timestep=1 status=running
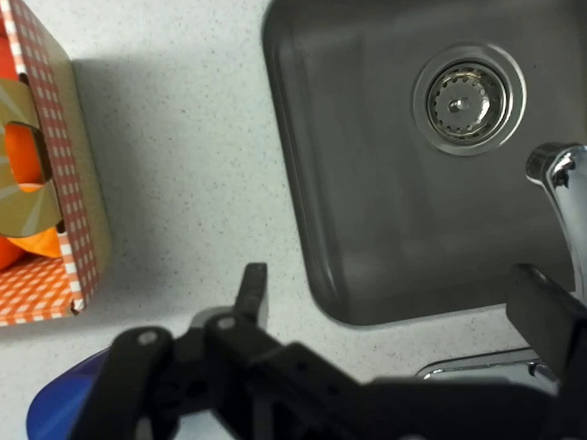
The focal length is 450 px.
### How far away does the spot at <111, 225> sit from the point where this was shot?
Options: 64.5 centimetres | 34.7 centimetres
34.7 centimetres

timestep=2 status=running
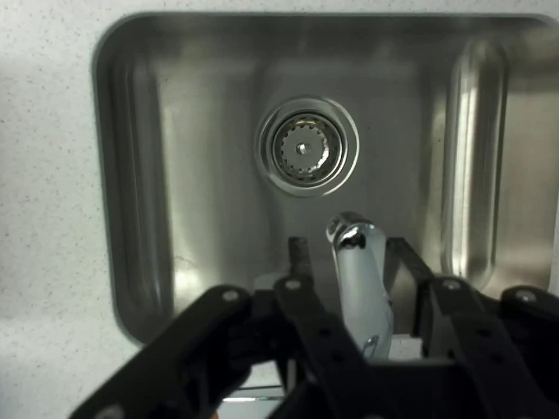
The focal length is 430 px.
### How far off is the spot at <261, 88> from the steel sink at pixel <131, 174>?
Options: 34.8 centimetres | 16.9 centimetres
16.9 centimetres

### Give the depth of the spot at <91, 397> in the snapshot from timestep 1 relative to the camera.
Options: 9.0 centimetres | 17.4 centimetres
9.0 centimetres

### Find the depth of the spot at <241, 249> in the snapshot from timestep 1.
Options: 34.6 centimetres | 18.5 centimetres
34.6 centimetres

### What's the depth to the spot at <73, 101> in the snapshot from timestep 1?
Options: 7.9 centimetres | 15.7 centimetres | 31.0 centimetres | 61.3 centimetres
31.0 centimetres

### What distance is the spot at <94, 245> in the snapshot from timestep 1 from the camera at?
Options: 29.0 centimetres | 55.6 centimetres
29.0 centimetres

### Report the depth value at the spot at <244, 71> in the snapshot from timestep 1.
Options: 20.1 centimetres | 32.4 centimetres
32.4 centimetres

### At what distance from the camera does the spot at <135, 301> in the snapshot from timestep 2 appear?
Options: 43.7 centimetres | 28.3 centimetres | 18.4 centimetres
43.7 centimetres

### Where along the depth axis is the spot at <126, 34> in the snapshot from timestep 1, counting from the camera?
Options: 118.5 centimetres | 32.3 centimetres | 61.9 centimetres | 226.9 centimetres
32.3 centimetres

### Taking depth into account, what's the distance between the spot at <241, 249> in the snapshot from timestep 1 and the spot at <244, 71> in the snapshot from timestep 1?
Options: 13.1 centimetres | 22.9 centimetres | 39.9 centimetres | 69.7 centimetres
13.1 centimetres

